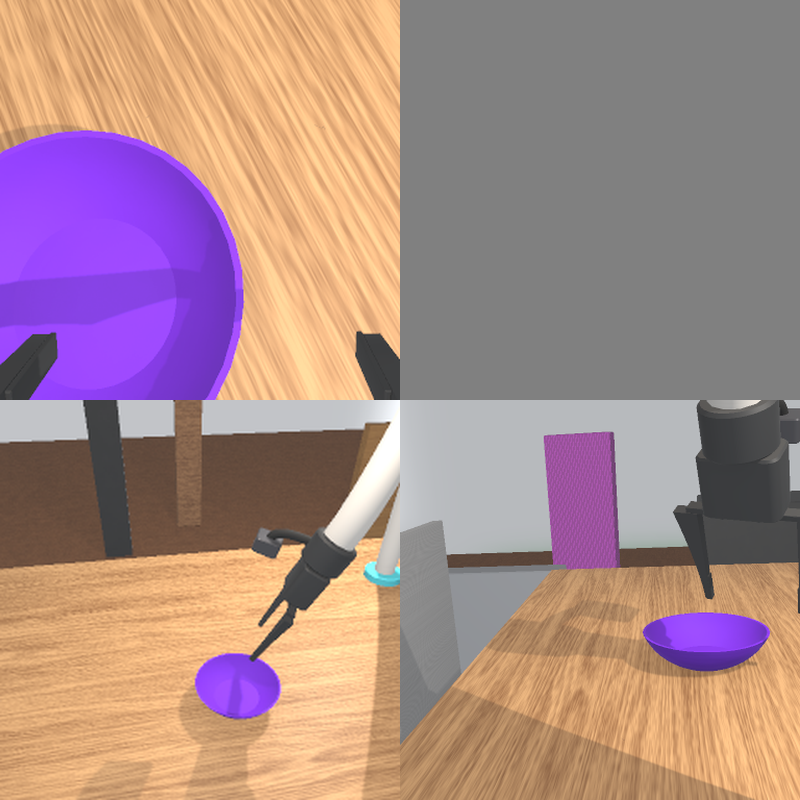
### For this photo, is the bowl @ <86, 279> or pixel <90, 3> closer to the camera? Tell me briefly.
Of the bowl @ <86, 279> and pixel <90, 3>, the shallower in depth is the bowl @ <86, 279>.

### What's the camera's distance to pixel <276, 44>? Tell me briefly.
The camera is separated from pixel <276, 44> by 0.267 m.

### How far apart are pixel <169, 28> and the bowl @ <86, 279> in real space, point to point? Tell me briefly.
Straight-line distance, pixel <169, 28> to the bowl @ <86, 279>: 0.139 m.

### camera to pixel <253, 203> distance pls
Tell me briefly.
From the lens, pixel <253, 203> is about 0.249 m away.

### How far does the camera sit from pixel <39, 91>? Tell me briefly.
The distance between the lens and pixel <39, 91> is 0.280 m.

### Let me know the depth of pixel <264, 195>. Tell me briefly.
From the lens, pixel <264, 195> is about 0.249 m away.

